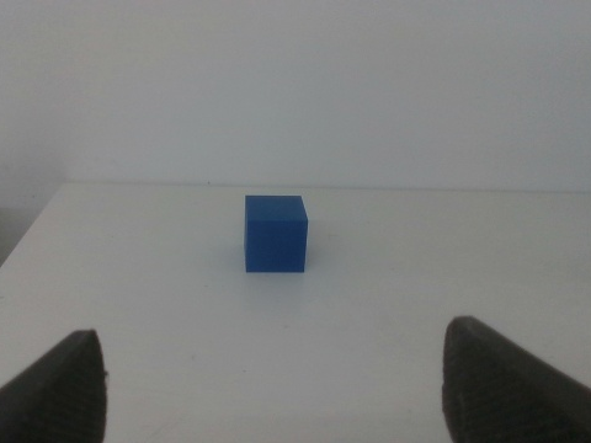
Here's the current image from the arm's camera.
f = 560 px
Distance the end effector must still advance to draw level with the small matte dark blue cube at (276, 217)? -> 342 mm.
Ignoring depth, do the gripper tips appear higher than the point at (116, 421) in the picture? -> Yes.
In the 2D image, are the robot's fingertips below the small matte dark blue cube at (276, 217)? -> Yes.
